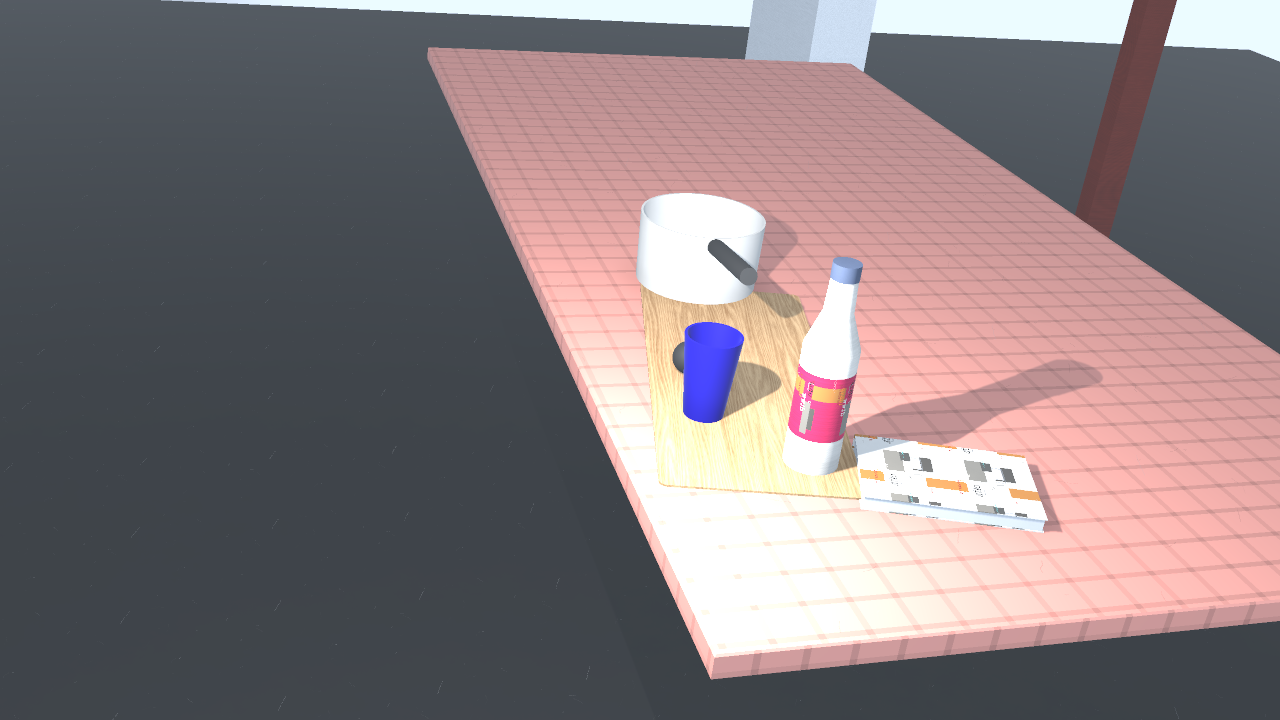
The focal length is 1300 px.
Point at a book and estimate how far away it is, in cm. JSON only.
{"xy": [947, 483], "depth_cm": 135.8}
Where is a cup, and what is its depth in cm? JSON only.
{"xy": [709, 369], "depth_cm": 140.8}
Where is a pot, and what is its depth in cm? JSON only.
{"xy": [697, 257], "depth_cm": 170.0}
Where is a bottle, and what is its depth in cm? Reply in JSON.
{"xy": [826, 377], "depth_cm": 131.8}
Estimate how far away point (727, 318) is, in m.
1.700
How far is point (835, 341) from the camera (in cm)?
130.6
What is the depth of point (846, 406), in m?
1.344
